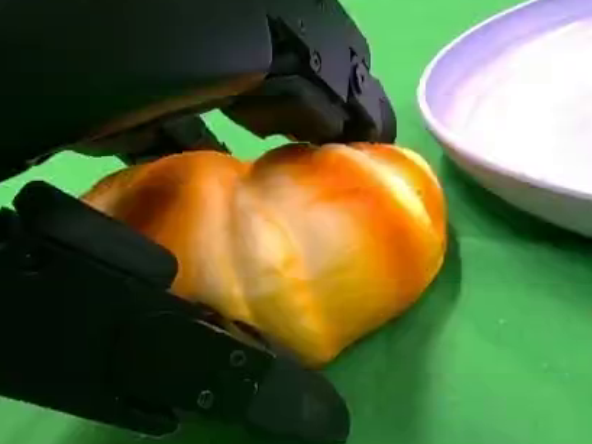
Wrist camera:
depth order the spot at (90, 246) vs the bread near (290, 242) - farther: the bread near (290, 242)
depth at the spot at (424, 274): 5 inches
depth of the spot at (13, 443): 6 inches
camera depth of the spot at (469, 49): 9 inches
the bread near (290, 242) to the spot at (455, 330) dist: 2 inches
